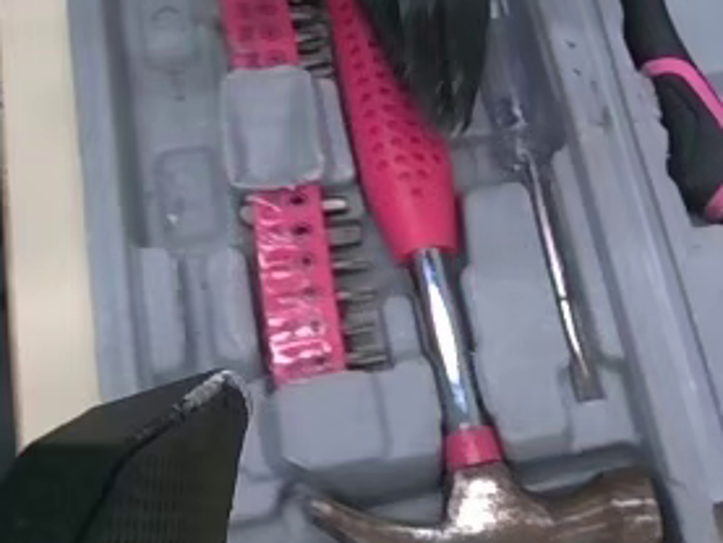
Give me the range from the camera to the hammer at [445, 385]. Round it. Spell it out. twenty-two centimetres
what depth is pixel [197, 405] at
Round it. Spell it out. nine centimetres
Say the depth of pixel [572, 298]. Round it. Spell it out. twenty-three centimetres
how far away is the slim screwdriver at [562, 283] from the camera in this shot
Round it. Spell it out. twenty-three centimetres
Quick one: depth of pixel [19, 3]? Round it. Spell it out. twenty-nine centimetres
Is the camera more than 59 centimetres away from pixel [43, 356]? no
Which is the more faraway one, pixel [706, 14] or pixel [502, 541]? pixel [706, 14]
